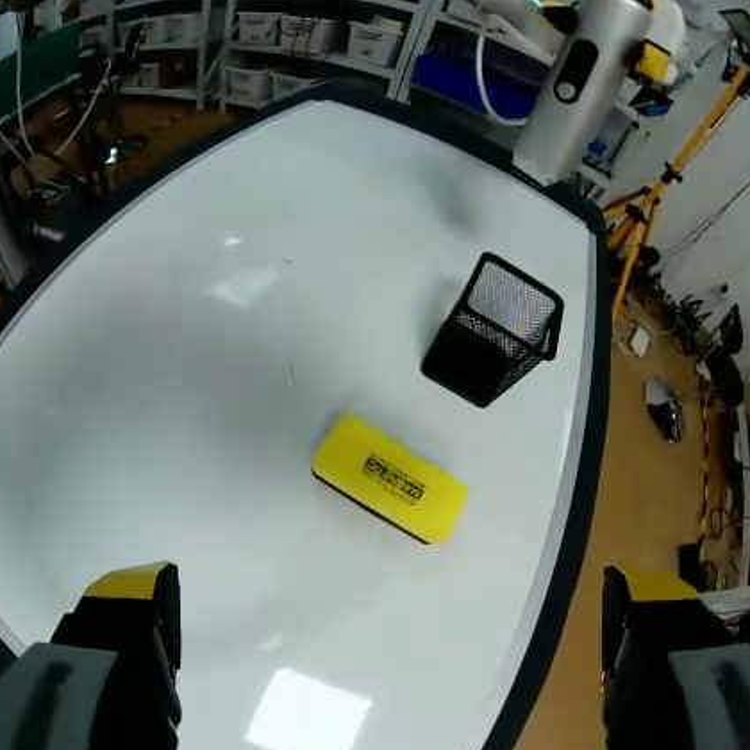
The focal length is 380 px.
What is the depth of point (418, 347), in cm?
34.3
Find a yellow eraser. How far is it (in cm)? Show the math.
Position in the image: (359, 461)
Edges: (325, 439), (455, 521)
Size in pixels = √((455 - 325)² + (521 - 439)²) = 154 px
True size ≈ 10.8 cm
Depth = focal length · true size / size in pixels = 380 · 10.8 / 154 = 26.6 cm
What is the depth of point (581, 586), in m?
1.125
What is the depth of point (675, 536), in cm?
132.5
